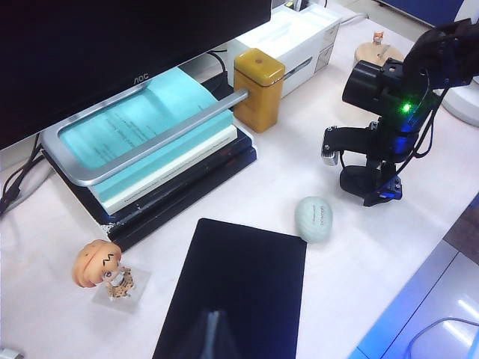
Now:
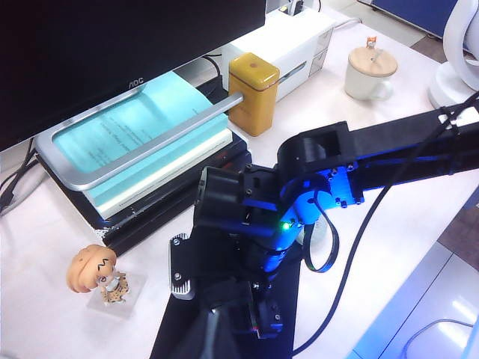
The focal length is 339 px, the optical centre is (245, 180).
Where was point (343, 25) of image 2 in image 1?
[349, 20]
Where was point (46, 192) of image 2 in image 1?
[51, 187]
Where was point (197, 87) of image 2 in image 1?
[202, 83]
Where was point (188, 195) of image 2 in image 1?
[193, 191]
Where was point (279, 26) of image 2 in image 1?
[285, 21]
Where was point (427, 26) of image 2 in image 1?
[433, 22]
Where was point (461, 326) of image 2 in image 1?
[467, 325]
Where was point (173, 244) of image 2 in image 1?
moved
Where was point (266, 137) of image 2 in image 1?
[271, 133]
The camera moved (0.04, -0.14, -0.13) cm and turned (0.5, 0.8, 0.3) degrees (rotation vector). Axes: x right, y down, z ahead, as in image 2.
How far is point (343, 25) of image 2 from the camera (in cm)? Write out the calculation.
Same point in image 1: (349, 20)
Lens distortion: small
With the camera's turn undone = (349, 20) rotated by (-0.5, -0.8, -0.3) degrees = (343, 24)
Disparity in y = 24 - 25 = -1 px, too small to triangulate
Estimated depth ≈ 97.7 cm
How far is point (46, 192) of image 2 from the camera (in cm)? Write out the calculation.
Same point in image 1: (51, 187)
Lens distortion: small
With the camera's turn undone = (51, 187) rotated by (-0.5, -0.8, -0.3) degrees = (45, 191)
Disparity in x = 45 - 46 = -1 px, too small to triangulate
Estimated depth ≈ 58.4 cm
